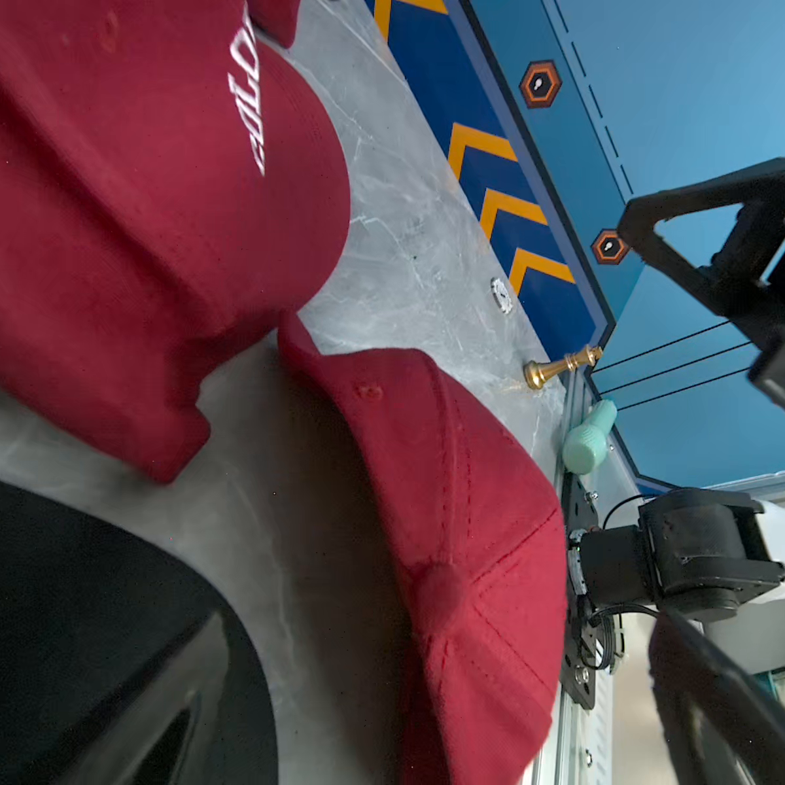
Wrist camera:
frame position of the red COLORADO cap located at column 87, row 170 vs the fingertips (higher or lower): Higher.
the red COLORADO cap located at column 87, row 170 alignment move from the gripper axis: 7.2 centimetres to the left, 8.4 centimetres up.
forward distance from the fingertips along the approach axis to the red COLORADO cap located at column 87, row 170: 3.6 centimetres.
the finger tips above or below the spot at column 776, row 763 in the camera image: Above.
